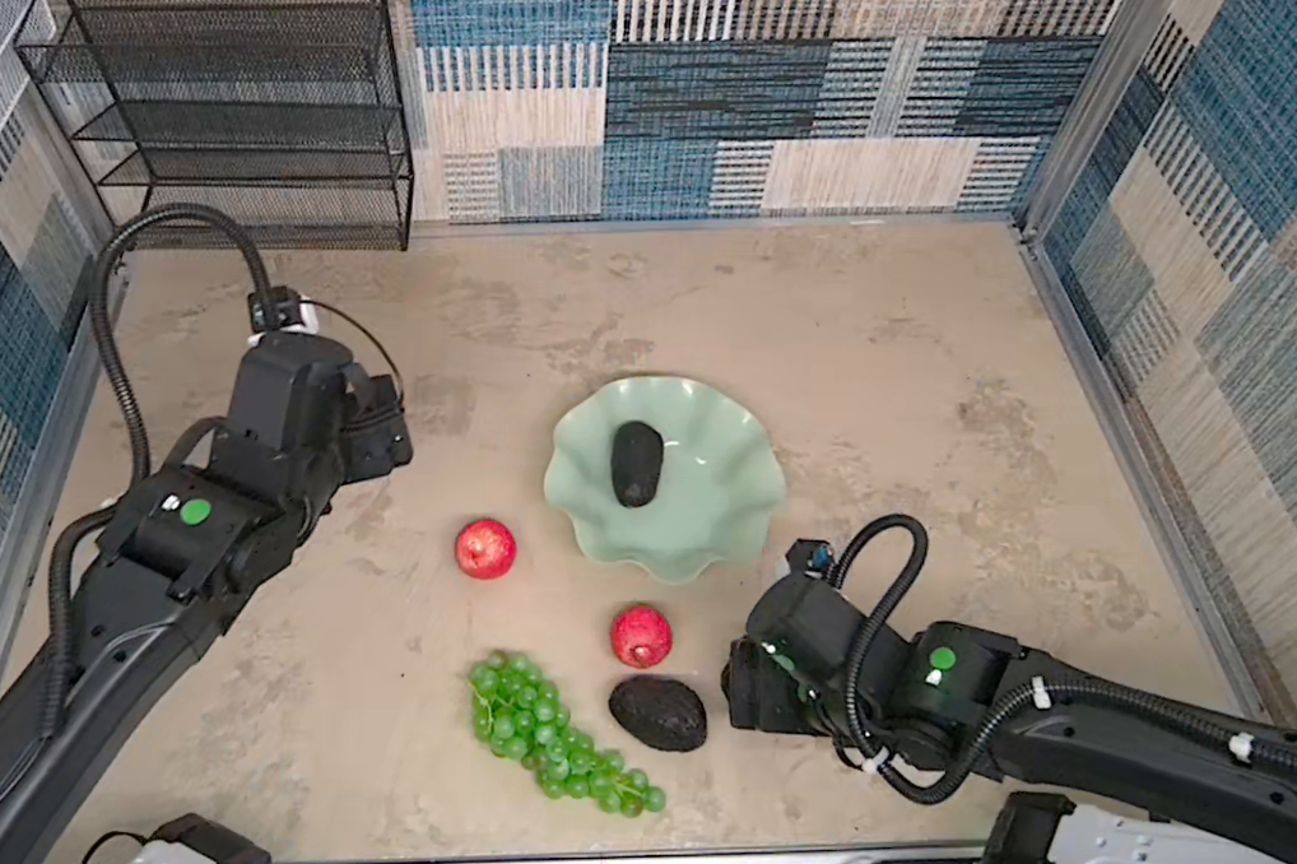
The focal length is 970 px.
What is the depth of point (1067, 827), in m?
0.649
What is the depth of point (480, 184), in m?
1.226
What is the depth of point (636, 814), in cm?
79.7
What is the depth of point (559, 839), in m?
0.792
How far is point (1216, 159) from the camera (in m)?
0.944
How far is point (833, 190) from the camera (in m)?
1.252
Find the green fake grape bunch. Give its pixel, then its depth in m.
(519, 714), 0.813 m
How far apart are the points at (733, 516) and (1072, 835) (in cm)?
38.4
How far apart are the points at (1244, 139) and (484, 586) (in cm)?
82.8
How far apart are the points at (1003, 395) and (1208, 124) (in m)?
0.333
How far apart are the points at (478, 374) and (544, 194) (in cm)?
27.5
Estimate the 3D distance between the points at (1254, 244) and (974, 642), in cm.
56.2
